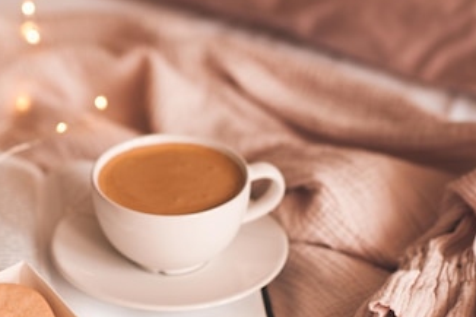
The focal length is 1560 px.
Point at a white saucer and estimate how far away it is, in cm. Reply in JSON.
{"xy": [156, 288], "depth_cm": 95.9}
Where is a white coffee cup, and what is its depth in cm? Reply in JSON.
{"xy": [177, 199], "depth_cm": 95.9}
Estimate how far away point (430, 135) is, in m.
1.058
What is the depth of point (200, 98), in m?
1.148
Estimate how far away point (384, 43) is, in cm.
118.1
